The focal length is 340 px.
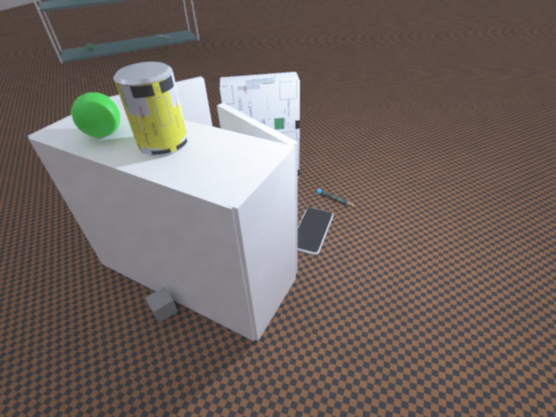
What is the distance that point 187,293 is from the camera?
0.619 meters

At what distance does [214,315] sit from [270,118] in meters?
0.476

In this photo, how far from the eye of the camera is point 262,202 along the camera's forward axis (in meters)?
0.453

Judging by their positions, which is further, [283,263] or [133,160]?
[283,263]

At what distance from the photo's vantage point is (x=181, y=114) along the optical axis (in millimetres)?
485

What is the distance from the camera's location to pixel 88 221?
63.9cm

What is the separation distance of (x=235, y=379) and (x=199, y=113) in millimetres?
536

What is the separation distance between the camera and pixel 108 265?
73.9 cm

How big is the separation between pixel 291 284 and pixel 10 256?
2.129ft

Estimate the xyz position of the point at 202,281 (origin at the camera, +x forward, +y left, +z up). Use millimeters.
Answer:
(559, 123, -120)

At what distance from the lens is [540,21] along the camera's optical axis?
2055mm

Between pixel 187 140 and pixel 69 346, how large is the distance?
17.10 inches

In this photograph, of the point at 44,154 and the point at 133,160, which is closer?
the point at 133,160

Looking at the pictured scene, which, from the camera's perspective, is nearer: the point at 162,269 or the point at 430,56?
the point at 162,269

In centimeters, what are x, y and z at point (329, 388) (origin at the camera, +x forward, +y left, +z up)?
(54.1, -8.2, -28.6)

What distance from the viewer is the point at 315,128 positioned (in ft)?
3.849

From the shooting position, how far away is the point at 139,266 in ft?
2.147

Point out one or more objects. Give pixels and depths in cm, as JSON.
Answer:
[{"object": "ball", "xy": [96, 115], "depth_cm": 49.4}, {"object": "can", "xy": [152, 108], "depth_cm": 44.0}, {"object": "phone", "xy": [313, 230], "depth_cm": 79.5}, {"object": "block", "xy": [161, 304], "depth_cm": 62.4}]
